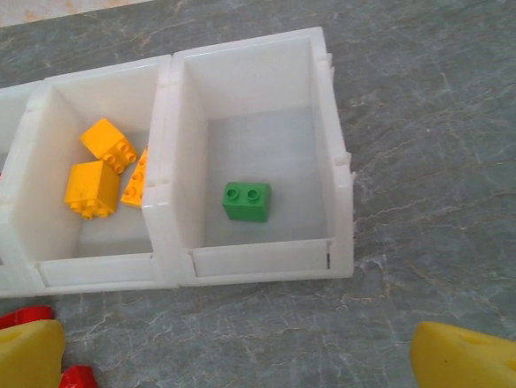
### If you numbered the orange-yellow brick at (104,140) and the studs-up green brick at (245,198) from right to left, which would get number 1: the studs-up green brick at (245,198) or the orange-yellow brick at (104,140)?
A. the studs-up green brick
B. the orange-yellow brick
A

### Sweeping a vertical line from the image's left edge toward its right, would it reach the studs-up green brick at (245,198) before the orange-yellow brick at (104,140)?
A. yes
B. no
B

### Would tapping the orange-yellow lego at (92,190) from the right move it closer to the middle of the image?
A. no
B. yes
A

